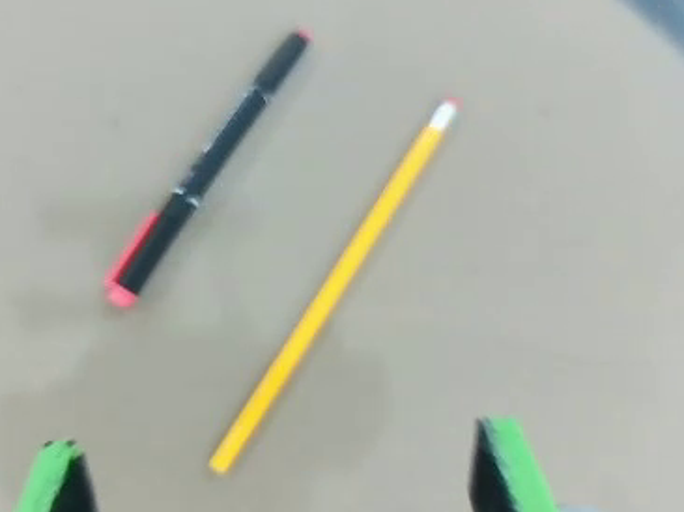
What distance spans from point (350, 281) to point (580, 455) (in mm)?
151

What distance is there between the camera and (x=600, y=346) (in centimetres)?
32.2

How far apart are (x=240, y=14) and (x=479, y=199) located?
0.13 metres

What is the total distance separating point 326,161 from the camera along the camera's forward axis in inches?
10.94

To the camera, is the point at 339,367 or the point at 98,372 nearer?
the point at 98,372

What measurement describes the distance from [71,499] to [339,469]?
0.17 metres

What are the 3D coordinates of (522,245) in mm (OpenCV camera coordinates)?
(84, -5, 308)

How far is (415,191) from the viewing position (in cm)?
29.1

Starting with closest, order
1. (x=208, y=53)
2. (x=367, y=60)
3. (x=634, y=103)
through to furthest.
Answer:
(x=208, y=53)
(x=367, y=60)
(x=634, y=103)

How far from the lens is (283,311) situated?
0.27m

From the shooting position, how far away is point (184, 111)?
259 mm

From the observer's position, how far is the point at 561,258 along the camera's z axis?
0.32m

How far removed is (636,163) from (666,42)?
8.3 centimetres

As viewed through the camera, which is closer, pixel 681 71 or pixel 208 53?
pixel 208 53

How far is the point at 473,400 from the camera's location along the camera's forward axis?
0.972ft

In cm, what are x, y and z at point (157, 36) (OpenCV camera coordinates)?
(-7.2, -8.9, 25.7)

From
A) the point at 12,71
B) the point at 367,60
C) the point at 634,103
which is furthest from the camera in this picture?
the point at 634,103

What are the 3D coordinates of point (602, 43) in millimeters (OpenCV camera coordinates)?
(140, -113, 332)

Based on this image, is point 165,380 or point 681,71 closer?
point 165,380

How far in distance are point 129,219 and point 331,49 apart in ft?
0.36

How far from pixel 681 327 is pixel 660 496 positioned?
94 mm

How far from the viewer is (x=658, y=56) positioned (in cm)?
34.6

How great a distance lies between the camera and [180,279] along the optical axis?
0.26 meters
